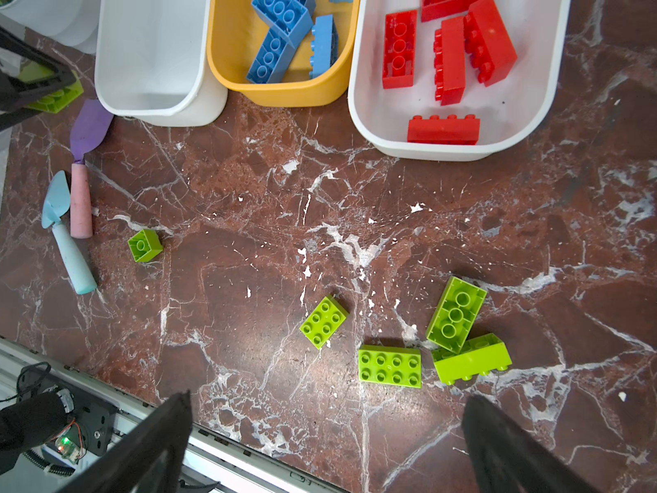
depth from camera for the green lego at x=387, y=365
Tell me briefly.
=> Approximately 28.9 cm.
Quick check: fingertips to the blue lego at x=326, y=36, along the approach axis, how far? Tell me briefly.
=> 29.9 cm from the fingertips.
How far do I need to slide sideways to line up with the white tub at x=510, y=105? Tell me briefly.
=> 18.9 cm right, roughly.
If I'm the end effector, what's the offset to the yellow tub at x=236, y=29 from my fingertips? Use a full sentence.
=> The yellow tub at x=236, y=29 is 9.9 cm left, 15.7 cm up and 34.8 cm forward.
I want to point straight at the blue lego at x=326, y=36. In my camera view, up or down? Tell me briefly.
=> Looks like up.
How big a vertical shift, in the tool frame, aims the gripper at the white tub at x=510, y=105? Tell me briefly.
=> About 8.2 cm up.
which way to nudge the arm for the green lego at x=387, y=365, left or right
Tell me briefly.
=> Right, as far as I can tell.
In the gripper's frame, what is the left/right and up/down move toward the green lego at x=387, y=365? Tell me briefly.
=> Move the gripper 6.9 cm right and 14.4 cm down.
